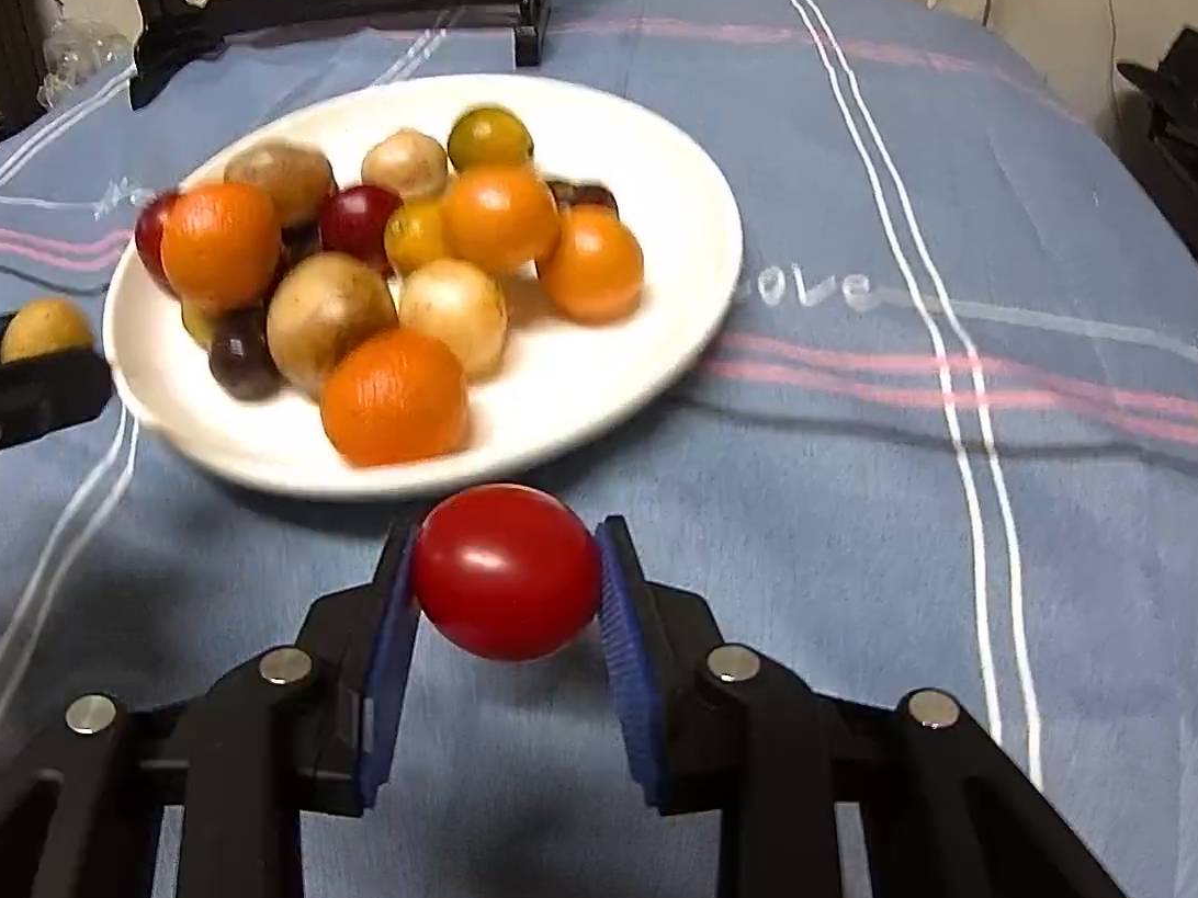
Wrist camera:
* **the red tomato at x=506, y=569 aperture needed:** 3.1 centimetres.
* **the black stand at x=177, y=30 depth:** 51.0 centimetres.
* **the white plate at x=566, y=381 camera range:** 22.6 centimetres.
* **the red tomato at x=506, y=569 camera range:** 10.2 centimetres.
